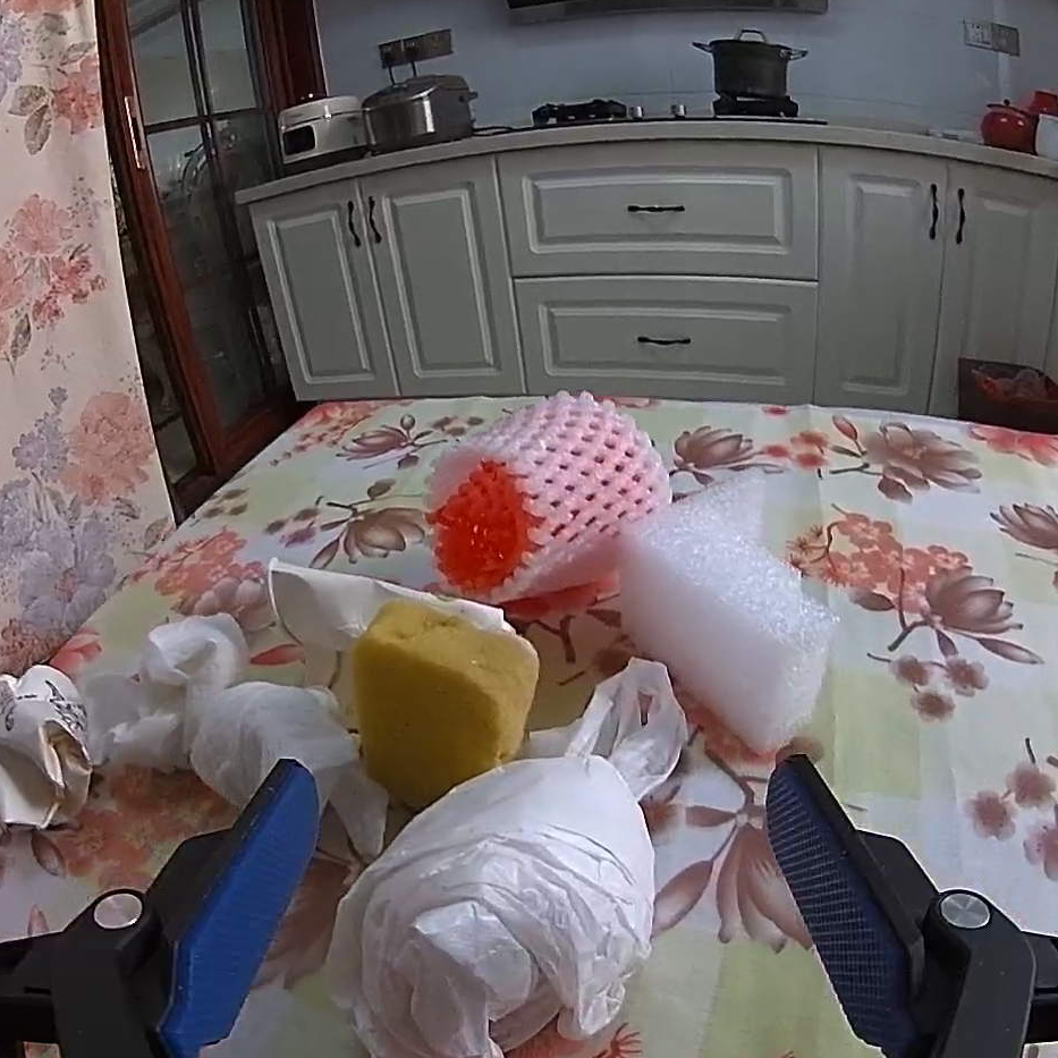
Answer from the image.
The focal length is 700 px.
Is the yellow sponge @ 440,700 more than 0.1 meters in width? No
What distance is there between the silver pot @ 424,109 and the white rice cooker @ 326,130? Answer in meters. Approximately 0.368 meters
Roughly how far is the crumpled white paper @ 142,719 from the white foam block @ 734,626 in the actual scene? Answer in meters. Approximately 0.214 meters
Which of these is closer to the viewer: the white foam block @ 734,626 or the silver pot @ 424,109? The white foam block
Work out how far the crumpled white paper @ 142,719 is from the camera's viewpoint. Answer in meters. Approximately 0.230 meters
